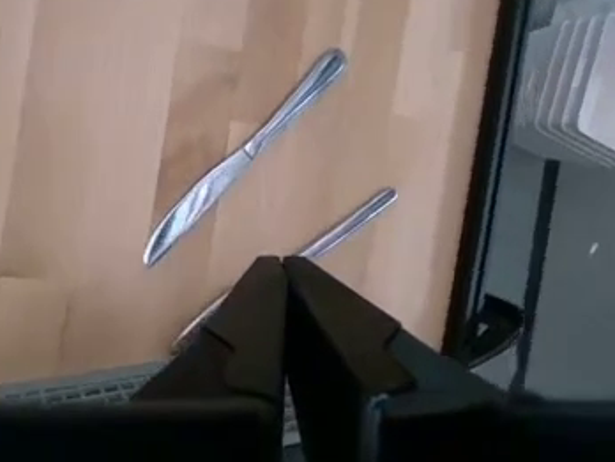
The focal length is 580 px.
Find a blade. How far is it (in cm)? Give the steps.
Pixel: (205, 192)
Endpoints: (144, 258), (243, 152)
Apparent span = √((243 − 144)² + (258 − 152)²) = 145 px
Physical span ≈ 10.2 cm
Depth = focal length × physical span ÷ apparent span = 580 × 10.2 ÷ 145 = 40.8 cm
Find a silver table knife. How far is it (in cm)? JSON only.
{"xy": [331, 238], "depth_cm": 45.6}
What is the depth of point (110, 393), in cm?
35.2
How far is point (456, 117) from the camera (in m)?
0.500
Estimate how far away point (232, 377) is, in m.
0.063
